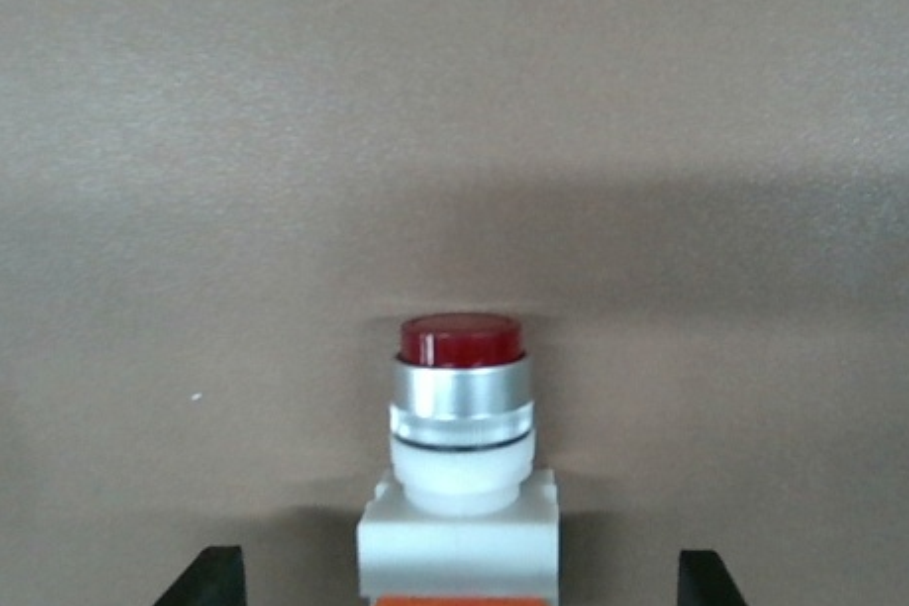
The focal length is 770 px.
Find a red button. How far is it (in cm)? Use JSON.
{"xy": [456, 341], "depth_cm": 14.0}
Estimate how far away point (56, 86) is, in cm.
15.3
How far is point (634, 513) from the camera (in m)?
0.17
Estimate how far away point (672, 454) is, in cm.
16.7
